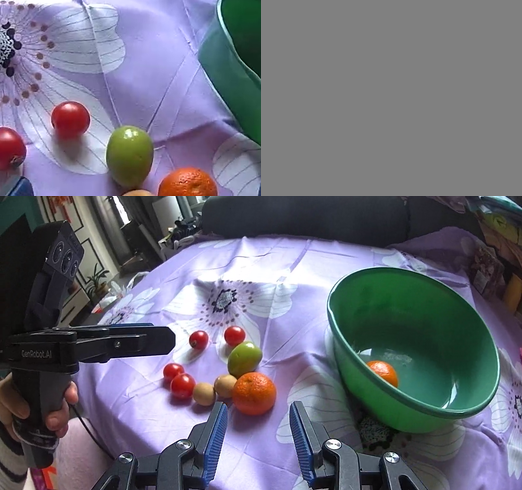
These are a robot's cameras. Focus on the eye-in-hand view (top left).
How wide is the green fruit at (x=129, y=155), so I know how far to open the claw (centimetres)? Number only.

3.4

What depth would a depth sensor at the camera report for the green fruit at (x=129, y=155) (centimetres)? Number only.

19.3

